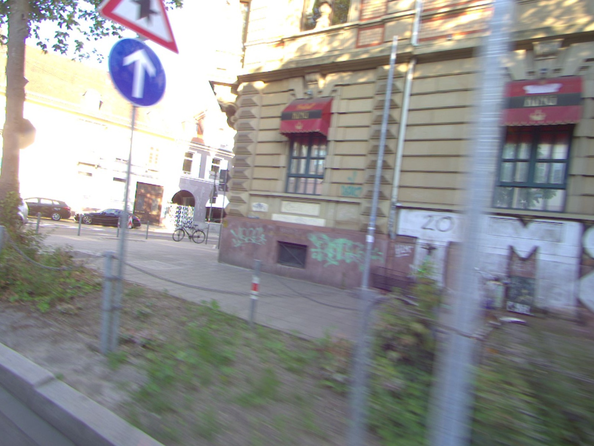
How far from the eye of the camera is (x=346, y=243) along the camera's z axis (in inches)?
325

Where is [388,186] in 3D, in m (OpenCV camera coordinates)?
(1.97, -0.75, 7.92)

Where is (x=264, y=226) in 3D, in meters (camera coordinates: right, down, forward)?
(-0.83, 0.09, 9.46)

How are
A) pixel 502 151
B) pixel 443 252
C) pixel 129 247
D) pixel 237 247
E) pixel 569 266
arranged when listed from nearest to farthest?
pixel 502 151, pixel 569 266, pixel 443 252, pixel 237 247, pixel 129 247

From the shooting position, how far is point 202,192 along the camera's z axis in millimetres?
37090

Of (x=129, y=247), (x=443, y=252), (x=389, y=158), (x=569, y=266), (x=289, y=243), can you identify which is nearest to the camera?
(x=569, y=266)

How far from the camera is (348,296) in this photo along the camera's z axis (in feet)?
24.1

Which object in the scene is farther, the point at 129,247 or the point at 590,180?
the point at 129,247

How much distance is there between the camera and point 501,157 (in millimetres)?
1965

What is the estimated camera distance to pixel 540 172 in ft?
22.1

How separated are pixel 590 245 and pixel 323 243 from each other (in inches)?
194

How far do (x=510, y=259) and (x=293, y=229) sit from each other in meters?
4.63

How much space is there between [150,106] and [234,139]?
694 cm

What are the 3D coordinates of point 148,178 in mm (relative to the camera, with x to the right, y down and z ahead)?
(-13688, -3888, 33891)

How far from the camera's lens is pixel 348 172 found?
857cm

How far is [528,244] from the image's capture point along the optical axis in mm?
6610

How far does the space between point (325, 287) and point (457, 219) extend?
10.1 feet

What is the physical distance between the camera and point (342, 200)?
8.52 meters

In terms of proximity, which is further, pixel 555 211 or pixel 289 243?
pixel 289 243

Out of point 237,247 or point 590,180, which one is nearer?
point 590,180

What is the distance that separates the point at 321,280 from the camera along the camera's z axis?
27.8 ft

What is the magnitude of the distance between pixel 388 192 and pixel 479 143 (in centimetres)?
607

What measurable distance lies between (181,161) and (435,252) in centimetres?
3211
